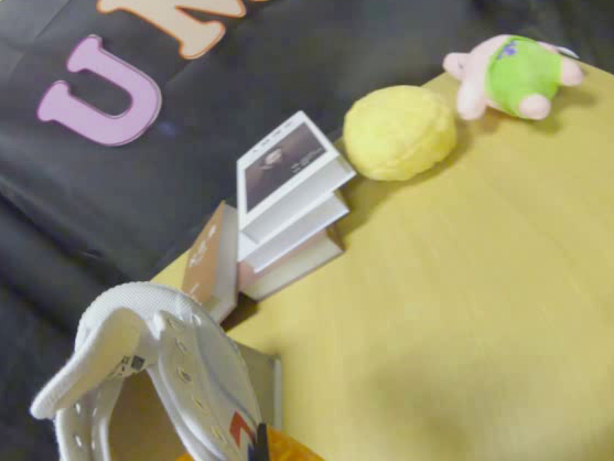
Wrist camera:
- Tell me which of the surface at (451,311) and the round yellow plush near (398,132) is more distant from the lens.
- The farther one is the round yellow plush near (398,132).
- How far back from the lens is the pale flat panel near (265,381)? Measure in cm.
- It's about 37.3 centimeters away.
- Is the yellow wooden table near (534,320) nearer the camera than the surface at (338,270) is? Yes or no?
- Yes.
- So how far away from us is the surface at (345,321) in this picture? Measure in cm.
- Maybe 40.8 centimeters.
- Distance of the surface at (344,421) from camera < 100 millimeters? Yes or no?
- No.
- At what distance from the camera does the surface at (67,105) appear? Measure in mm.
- Estimated at 761 millimeters.
